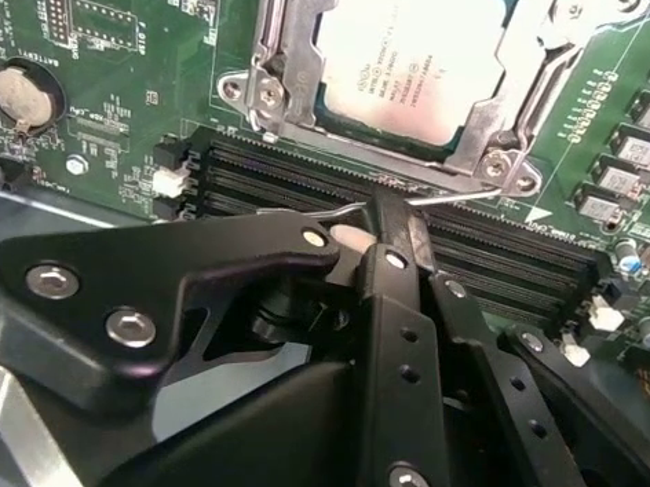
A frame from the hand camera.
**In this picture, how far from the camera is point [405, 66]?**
In this image, the depth of point [405, 66] is roughly 14.7 centimetres.

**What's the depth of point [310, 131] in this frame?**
The depth at point [310, 131] is 16.9 centimetres.

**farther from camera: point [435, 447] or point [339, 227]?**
Checking point [435, 447] against point [339, 227], the farther from the camera turns out to be point [339, 227].

